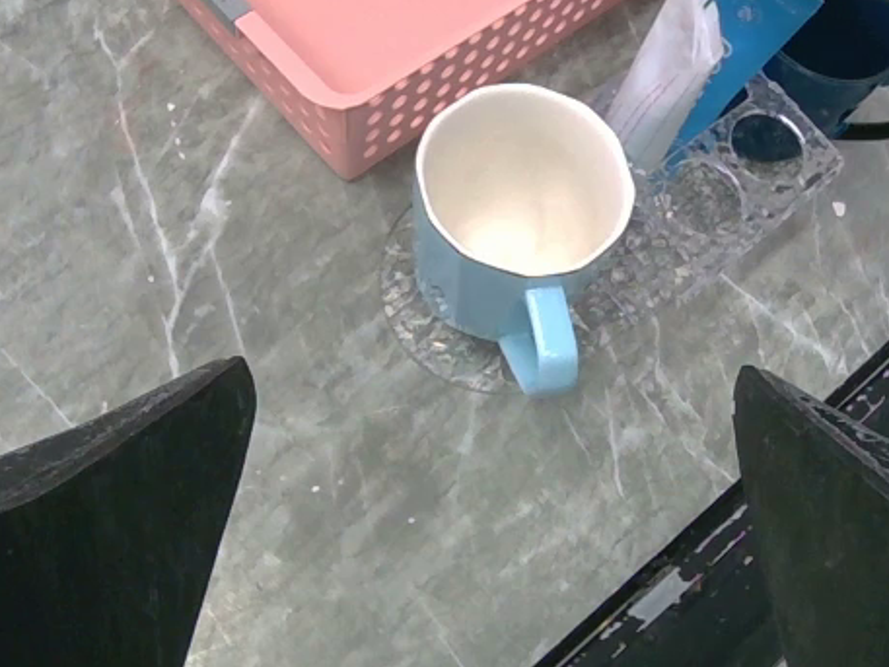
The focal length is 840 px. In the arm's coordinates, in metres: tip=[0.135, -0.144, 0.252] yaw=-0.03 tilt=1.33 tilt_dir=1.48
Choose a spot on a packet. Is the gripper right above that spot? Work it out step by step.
Packet: at (666, 74)
Going straight down, the gripper lands at: (395, 553)
Error right in the picture: about 0.081 m
Error up in the picture: about 0.160 m
Picture right, in the arm's axes = (cos(yaw), sin(yaw)) = (cos(-0.03), sin(-0.03)) = (1.000, -0.030)
Picture up, in the arm's axes = (-sin(yaw), cos(yaw)) = (0.030, 1.000)
Move = error right * picture right + error up * picture up = 0.081 * (1.000, -0.030) + 0.160 * (0.030, 1.000) = (0.086, 0.158) m
Target = tip + move = (0.135, -0.144) + (0.086, 0.158) = (0.221, 0.014) m
Length of the move = sqrt(0.086^2 + 0.158^2) = 0.180 m
Lined up (within 0.02 m)? 0.180 >= 0.02, so no
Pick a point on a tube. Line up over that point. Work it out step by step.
Tube: at (763, 26)
Going straight down, the gripper lands at: (395, 553)
Error right in the picture: about 0.126 m
Error up in the picture: about 0.193 m
Picture right, in the arm's axes = (cos(yaw), sin(yaw)) = (cos(-0.03), sin(-0.03)) = (1.000, -0.030)
Picture up, in the arm's axes = (-sin(yaw), cos(yaw)) = (0.030, 1.000)
Move = error right * picture right + error up * picture up = 0.126 * (1.000, -0.030) + 0.193 * (0.030, 1.000) = (0.132, 0.189) m
Target = tip + move = (0.135, -0.144) + (0.132, 0.189) = (0.267, 0.045) m
Length of the move = sqrt(0.132^2 + 0.189^2) = 0.231 m
Lined up before the move (within 0.02 m)? 0.231 >= 0.02, so no
